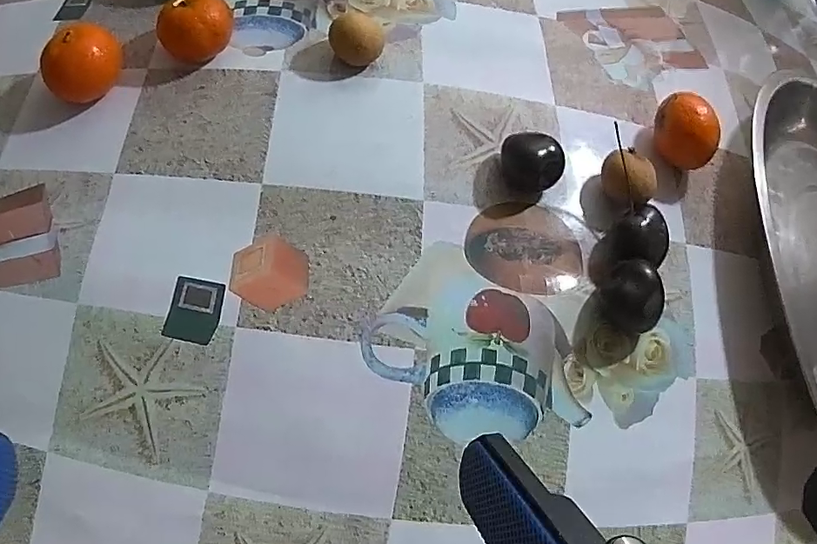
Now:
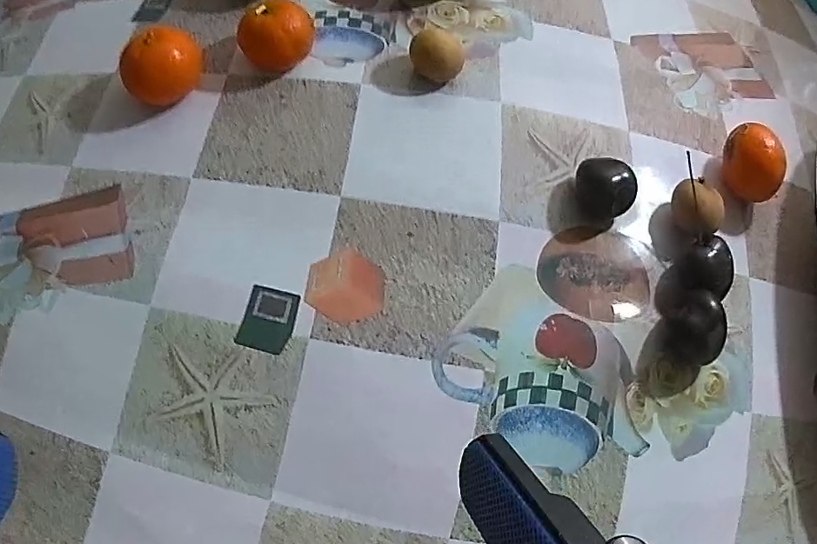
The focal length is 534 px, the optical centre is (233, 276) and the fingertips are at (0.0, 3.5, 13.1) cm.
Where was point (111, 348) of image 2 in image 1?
[42, 347]
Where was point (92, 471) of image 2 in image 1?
[31, 472]
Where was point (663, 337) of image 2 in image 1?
[599, 307]
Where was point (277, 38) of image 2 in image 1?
[195, 30]
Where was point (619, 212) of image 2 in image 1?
[547, 185]
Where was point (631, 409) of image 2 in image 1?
[569, 380]
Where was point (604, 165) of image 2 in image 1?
[530, 140]
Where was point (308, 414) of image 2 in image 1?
[239, 403]
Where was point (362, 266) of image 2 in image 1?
[285, 252]
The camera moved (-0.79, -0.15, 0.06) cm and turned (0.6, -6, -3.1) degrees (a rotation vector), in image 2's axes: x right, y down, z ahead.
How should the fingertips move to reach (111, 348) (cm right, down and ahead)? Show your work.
In image 1: (42, 347)
Lens distortion: too large to triangulate
Estimated depth ≈ 21.4 cm
Right of the camera = (x - centre x) * depth / focal length = (111 - 233) * 21.4 / 534 = -4.9 cm
Down from the camera = (y - centre y) * depth / focal length = (348 - 276) * 21.4 / 534 = 2.9 cm
From the fingertips = (right, down, depth) - fingertips = (-4.9, 2.9, 21.4) - (0.0, 3.5, 13.1) = (-4.9, -0.6, 8.3) cm
Is that point where the fingertips would close? no
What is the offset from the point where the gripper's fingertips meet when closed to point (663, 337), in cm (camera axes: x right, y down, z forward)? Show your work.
In image 1: (599, 307)
Lens distortion: too large to triangulate
Estimated depth ≈ 16.0 cm
Right of the camera ≈ 17.0 cm
Down from the camera ≈ 2.4 cm
From the fingertips = (right, down, depth) - fingertips = (17.0, 2.4, 16.0) - (0.0, 3.5, 13.1) = (17.0, -1.1, 2.9) cm
Is that point where the fingertips would close? no
